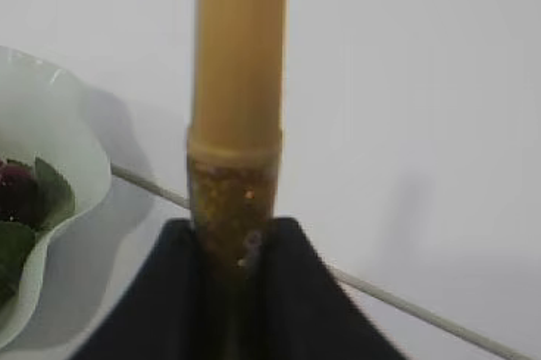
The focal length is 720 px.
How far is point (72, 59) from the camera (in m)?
0.47
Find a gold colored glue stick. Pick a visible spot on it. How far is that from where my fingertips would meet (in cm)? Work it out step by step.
Where the fingertips would meet: at (227, 240), depth ≈ 12.1 cm
Gold colored glue stick: at (235, 137), depth ≈ 10.0 cm
Forward = object depth - fingertip depth = 10.0 - 12.1 = -2.1 cm
Right of the fingertips ≈ 0.1 cm
Down from the fingertips ≈ -1.9 cm
Straight-line distance = √(forward² + right² + down²) = √((-2.1)² + 0.1² + (-1.9)²) = 2.8 cm
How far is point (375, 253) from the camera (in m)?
0.33
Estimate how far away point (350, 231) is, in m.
0.34
